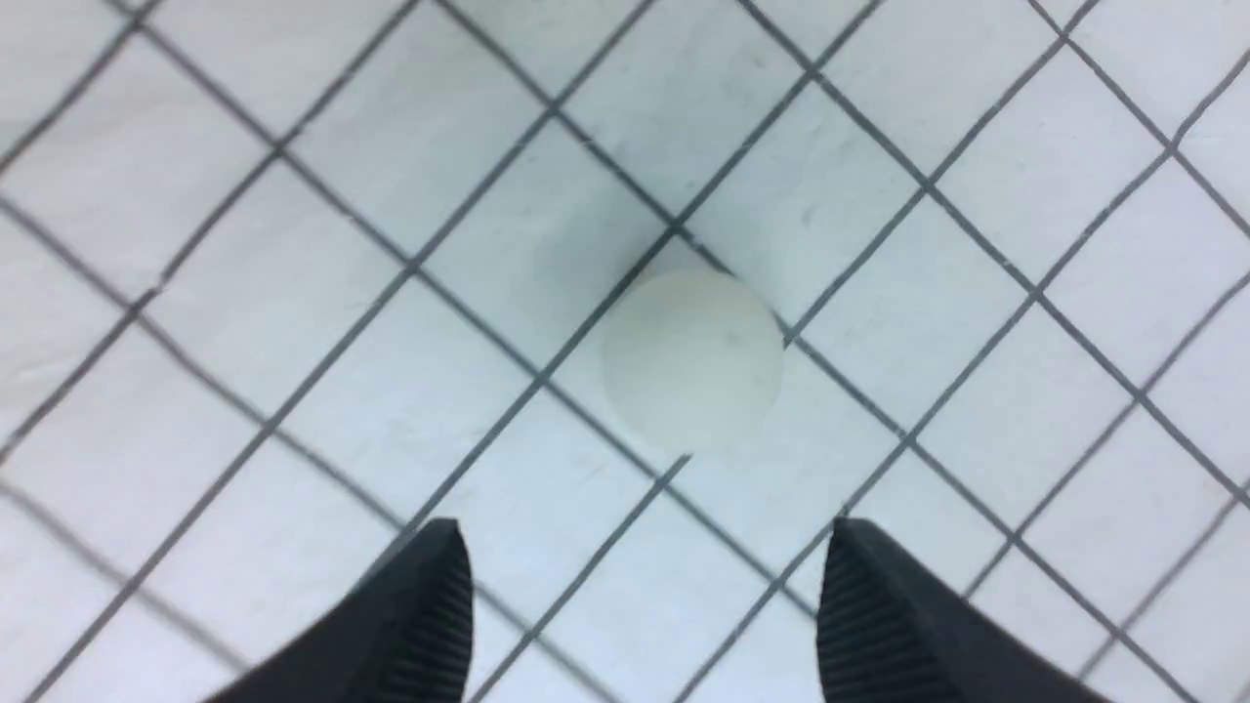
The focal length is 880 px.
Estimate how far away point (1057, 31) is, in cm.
21.0
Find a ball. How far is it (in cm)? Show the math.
Location: (691, 343)
Endpoints: (692, 269), (692, 451)
Apparent size = 451 - 269 = 182 px
Physical size ≈ 4.3 cm
Distance = focal length · physical size / apparent size = 880 · 4.3 / 182 = 20.8 cm
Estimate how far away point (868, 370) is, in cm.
21.4
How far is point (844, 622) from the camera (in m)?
0.107
